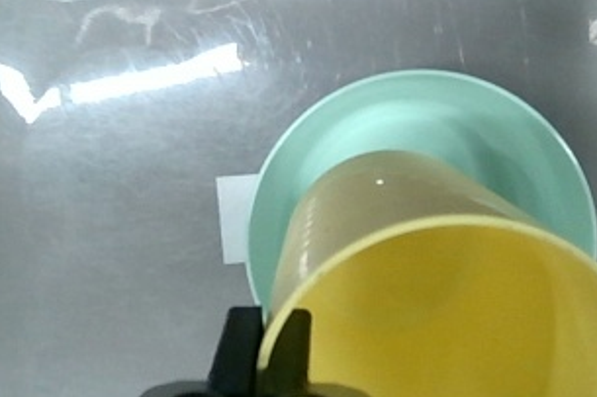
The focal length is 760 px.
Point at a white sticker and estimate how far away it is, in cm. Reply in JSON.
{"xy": [235, 190], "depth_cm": 30.7}
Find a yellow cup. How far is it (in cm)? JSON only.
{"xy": [449, 304], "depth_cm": 22.2}
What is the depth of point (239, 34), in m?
0.303
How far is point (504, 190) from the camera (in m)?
0.289
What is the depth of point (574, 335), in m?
0.170
